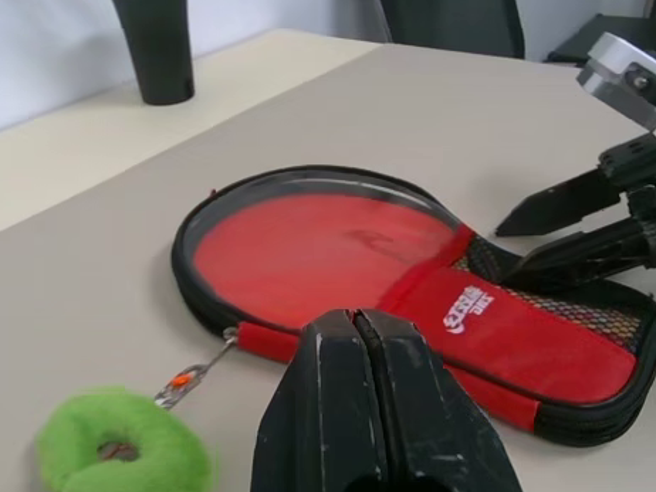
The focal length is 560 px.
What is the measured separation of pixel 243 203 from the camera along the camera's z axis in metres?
0.38

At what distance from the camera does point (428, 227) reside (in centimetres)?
35.6

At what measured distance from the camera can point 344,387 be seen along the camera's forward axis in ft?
0.22

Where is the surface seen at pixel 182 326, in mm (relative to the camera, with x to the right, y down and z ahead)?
(-77, 43, 288)

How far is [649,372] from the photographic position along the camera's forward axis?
9.78 inches

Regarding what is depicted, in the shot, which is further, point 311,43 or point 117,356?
point 311,43

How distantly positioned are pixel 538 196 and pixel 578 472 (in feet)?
0.59

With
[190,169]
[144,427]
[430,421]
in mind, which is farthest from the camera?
[190,169]

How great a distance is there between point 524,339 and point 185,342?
16.6 centimetres

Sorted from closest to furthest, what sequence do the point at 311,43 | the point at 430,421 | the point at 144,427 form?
the point at 430,421 → the point at 144,427 → the point at 311,43

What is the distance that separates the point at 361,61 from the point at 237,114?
23.0 cm

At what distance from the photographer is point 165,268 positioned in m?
0.33

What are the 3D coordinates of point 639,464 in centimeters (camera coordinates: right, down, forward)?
(12.7, 9.0, 22.4)

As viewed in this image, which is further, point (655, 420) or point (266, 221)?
point (266, 221)

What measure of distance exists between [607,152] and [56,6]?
0.54m

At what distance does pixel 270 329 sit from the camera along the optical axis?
0.26m

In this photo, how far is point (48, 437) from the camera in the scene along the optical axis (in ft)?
0.69

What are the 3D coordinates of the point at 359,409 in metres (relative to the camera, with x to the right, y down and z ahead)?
(0.004, 0.020, 0.065)

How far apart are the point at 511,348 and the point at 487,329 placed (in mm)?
15

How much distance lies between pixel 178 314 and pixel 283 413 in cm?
24.1

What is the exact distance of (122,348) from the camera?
27.5cm

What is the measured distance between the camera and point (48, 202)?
0.41 m
